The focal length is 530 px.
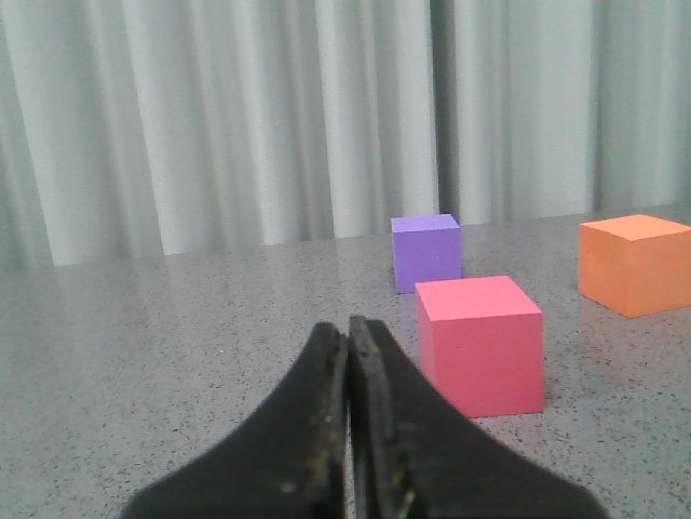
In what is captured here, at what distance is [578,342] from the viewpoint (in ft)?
1.23

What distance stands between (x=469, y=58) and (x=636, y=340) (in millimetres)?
428

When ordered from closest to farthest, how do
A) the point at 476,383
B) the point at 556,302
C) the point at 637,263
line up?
the point at 476,383
the point at 637,263
the point at 556,302

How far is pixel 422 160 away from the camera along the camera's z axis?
0.70 meters

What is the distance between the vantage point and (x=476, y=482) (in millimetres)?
60

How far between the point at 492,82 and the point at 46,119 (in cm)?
56.6

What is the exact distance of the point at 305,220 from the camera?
746 millimetres

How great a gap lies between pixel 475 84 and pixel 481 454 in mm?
671

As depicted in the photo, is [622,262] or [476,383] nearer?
[476,383]

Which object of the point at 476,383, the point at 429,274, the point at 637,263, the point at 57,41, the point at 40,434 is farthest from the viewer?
the point at 57,41

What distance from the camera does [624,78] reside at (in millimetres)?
709

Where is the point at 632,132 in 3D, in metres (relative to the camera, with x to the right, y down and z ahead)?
(0.389, -0.140, 0.727)

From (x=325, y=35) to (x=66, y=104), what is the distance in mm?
335

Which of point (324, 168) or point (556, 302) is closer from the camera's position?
point (556, 302)

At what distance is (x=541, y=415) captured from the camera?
11.64 inches

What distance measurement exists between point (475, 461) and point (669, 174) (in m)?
0.79

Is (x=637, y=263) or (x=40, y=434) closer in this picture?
(x=40, y=434)

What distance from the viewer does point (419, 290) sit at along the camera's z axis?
12.97 inches

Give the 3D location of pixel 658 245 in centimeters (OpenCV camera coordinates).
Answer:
(23.1, 0.8, 39.5)

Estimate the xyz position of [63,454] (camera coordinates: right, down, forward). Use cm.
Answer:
(-15.9, 12.3, 30.0)

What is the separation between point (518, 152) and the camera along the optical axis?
2.420 feet

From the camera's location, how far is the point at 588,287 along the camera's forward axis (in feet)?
1.46

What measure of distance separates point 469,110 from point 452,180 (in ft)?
0.31
